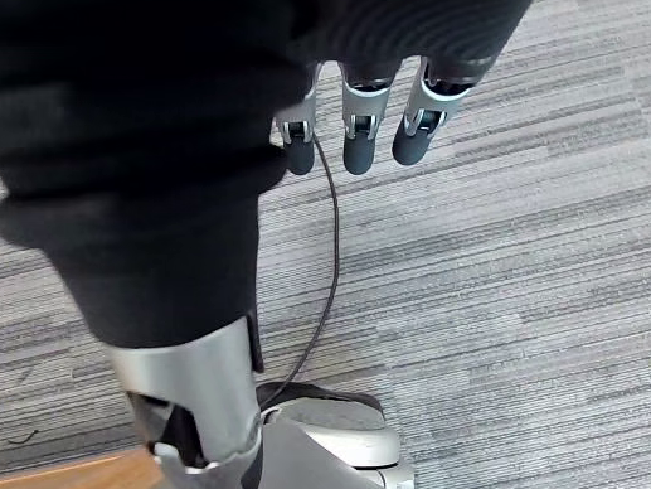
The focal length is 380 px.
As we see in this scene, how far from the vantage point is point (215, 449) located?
2.80 inches

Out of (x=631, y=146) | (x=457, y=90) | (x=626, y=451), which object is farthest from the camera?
(x=631, y=146)

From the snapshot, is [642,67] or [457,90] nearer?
[457,90]

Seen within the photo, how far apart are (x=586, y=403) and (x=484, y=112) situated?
44.8 cm

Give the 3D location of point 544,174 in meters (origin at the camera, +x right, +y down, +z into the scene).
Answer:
(0.329, -0.105, 0.607)

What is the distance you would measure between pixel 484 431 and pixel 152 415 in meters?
0.56

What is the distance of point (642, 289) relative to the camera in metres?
0.55

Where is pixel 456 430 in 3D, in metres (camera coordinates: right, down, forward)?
(0.176, 0.251, 0.516)

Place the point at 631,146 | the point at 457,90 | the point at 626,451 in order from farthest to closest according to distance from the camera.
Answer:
the point at 631,146, the point at 626,451, the point at 457,90

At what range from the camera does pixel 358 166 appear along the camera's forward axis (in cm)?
22.2

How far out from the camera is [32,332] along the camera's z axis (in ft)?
1.98

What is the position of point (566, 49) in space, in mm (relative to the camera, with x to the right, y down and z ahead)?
(388, -315, 662)

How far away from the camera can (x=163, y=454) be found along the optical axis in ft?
0.23

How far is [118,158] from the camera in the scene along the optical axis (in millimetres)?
41

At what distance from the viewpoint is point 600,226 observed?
58.1 cm

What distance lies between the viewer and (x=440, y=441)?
51.3 cm

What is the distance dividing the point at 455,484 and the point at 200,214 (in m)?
0.58

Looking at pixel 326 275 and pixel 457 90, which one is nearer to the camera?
pixel 457 90

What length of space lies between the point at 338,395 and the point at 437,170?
376 mm

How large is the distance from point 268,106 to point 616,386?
2.117 feet

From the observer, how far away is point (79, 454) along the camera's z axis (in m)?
0.54

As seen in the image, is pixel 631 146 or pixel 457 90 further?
pixel 631 146

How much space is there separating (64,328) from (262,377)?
1.153 ft
